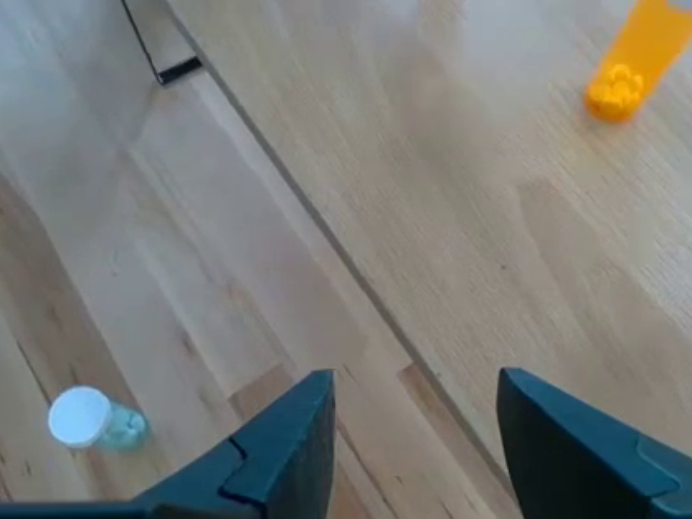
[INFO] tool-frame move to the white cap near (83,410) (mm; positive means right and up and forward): [-147, -82, 120]
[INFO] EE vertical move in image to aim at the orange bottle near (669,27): up
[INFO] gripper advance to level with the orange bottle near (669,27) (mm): 94
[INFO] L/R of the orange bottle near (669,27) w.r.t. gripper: right
